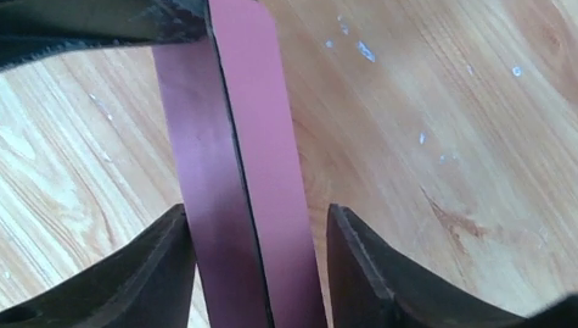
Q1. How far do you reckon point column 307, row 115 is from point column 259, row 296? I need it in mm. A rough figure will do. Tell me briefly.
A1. 99 mm

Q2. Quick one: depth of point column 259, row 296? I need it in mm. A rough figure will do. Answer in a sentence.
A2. The depth is 108 mm.

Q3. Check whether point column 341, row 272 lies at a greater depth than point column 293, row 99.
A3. no

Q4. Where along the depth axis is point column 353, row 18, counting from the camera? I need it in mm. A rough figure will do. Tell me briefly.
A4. 188 mm or so.

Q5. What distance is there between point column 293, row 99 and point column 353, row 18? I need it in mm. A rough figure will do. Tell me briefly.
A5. Around 36 mm.

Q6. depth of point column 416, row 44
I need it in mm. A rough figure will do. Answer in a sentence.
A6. Point column 416, row 44 sits about 189 mm away.

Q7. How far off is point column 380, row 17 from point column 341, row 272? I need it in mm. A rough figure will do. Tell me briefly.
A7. 104 mm

